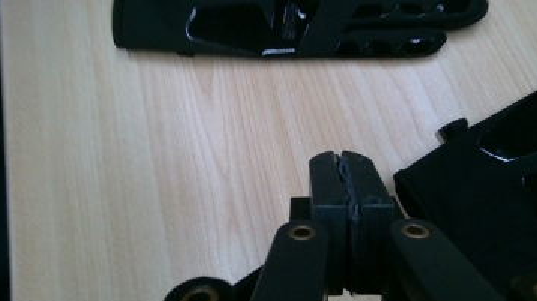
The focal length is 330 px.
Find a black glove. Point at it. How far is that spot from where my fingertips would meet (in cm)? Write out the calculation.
Where the fingertips would meet: at (335, 174), depth ≈ 11.2 cm
Black glove: at (258, 17), depth ≈ 19.1 cm
Forward = object depth - fingertip depth = 19.1 - 11.2 = 7.9 cm
Right of the fingertips ≈ -3.9 cm
Down from the fingertips ≈ -8.8 cm
Distance = √(forward² + right² + down²) = √(7.9² + (-3.9)² + (-8.8)²) = 12.5 cm
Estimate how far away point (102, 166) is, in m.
0.18
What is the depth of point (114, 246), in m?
0.17
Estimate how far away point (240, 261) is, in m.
0.17
